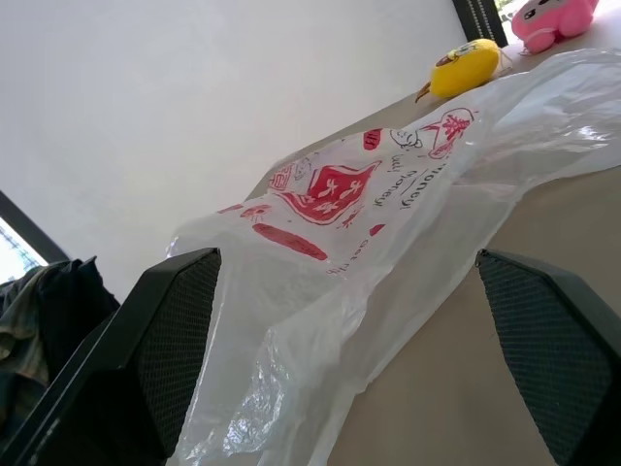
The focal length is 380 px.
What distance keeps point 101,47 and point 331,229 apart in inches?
34.19

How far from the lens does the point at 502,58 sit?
0.421m

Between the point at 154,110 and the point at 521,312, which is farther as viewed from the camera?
the point at 154,110

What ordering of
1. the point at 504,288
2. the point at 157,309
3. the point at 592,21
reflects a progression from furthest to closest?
the point at 592,21, the point at 504,288, the point at 157,309

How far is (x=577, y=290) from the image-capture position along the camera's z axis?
73 mm

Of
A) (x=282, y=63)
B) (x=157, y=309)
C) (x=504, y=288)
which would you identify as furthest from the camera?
(x=282, y=63)

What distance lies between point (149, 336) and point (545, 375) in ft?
0.246

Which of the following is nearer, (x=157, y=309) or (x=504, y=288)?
(x=157, y=309)

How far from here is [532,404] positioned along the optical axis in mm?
82

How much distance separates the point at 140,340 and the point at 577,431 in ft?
0.250

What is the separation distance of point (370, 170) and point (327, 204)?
39mm

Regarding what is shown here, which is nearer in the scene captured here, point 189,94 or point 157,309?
point 157,309

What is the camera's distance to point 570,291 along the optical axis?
7.2cm

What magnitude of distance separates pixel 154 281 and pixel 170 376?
0.018 metres

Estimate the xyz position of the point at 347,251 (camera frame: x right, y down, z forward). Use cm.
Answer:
(2.1, 1.0, 21.5)

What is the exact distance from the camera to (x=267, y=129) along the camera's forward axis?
32.07 inches

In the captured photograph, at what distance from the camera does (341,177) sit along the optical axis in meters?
0.281

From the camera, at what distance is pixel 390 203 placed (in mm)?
224

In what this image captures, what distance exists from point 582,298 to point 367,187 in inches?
7.52

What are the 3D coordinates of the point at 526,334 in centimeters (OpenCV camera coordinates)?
(4.7, 2.2, 8.2)

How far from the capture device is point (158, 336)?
66 millimetres

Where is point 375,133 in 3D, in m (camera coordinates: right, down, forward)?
(0.049, -0.077, 0.291)

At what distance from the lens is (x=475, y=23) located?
2.173ft
